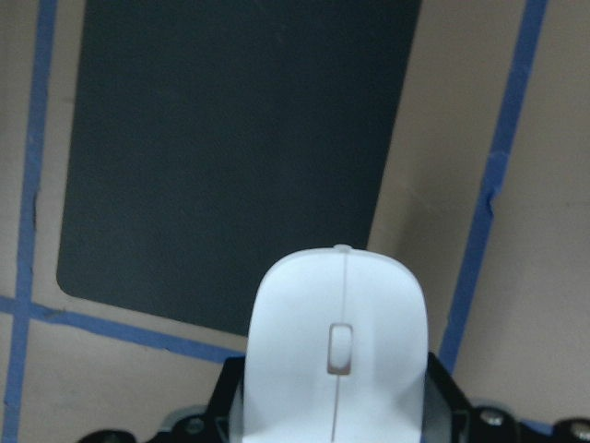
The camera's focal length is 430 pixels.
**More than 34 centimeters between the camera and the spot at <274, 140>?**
no

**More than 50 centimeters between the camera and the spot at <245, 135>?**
no

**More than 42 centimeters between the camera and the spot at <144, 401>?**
no

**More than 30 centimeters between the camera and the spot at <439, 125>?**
no

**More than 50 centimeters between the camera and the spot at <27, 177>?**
no

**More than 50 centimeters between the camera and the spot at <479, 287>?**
no

